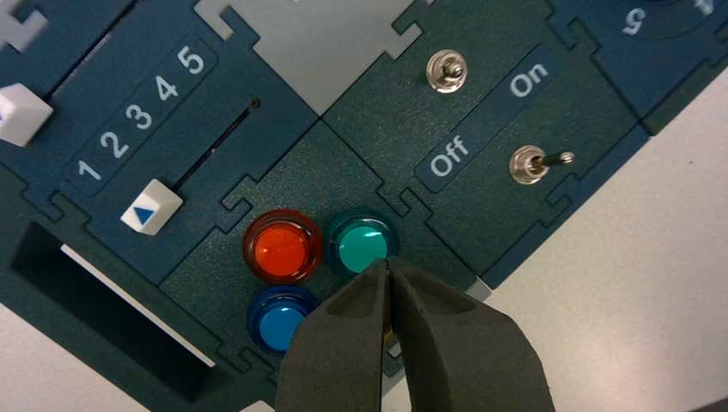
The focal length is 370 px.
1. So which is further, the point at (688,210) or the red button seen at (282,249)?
Probably the point at (688,210).
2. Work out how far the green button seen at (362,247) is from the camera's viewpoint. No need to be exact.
I'd say 15 centimeters.
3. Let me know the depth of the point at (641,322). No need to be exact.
That's 27 centimeters.
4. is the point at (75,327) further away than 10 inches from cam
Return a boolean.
False
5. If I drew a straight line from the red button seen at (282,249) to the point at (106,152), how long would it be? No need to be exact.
About 8 centimeters apart.
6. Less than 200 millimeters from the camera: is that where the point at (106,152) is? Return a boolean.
True
